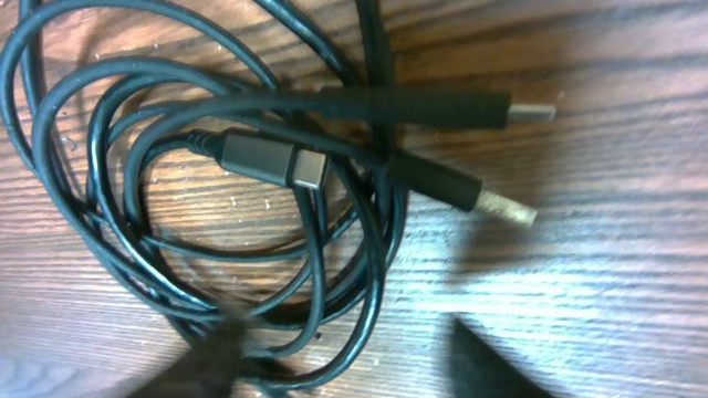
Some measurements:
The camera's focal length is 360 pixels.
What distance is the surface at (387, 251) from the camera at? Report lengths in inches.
4.0
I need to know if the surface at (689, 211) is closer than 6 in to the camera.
Yes
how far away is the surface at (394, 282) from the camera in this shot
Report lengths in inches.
4.5
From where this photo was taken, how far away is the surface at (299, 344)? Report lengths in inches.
5.0
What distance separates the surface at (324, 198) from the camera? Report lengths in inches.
4.2
